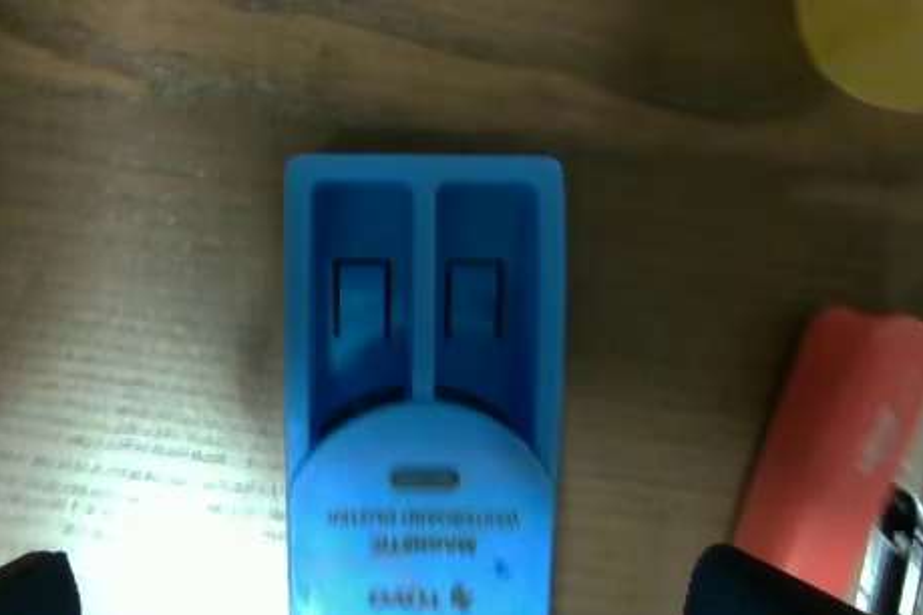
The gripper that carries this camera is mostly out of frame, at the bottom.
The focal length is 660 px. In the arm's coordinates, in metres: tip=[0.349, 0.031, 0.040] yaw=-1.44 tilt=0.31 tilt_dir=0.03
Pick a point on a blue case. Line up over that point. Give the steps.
Blue case: pixel (423, 232)
Spot straight below the gripper: (369, 527)
Gap right in the image ≈ 0.009 m
Gap up in the image ≈ 0.055 m
Image right, in the arm's axes = (cos(yaw), sin(yaw)) = (cos(-1.44), sin(-1.44)) = (0.130, -0.991)
Image up, in the arm's axes = (-sin(yaw), cos(yaw)) = (0.991, 0.130)
Move = gap right × image right + gap up × image up = 0.009 × (0.130, -0.991) + 0.055 × (0.991, 0.130) = (0.056, -0.002) m
Goal = tip + move = (0.349, 0.031) + (0.056, -0.002) = (0.405, 0.029) m
Distance to move = √(0.056² + (-0.002)²) = 0.056 m
Lined up before the move (within 0.02 m)? 0.056 ≥ 0.02, so no
